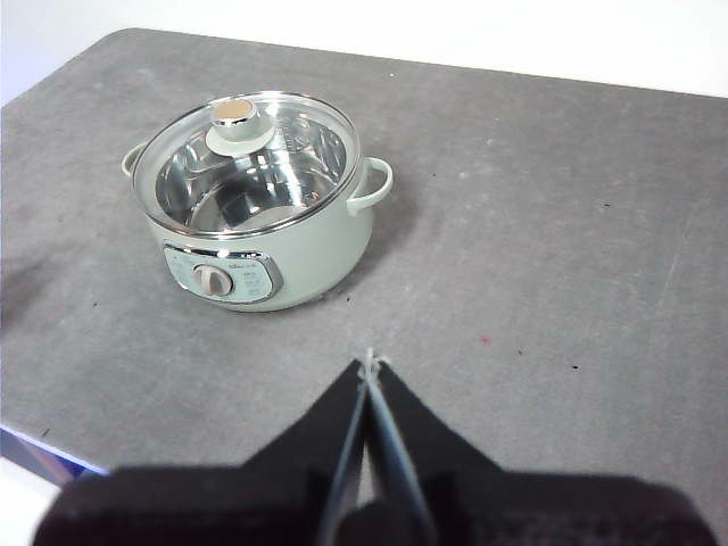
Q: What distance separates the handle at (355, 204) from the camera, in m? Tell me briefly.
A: Roughly 0.510 m from the viewpoint.
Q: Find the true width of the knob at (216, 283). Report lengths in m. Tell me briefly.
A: Approximately 0.035 m.
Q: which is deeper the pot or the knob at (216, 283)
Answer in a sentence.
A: The pot sits farther back.
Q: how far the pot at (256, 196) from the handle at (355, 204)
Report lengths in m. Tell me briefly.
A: About 0.179 m apart.
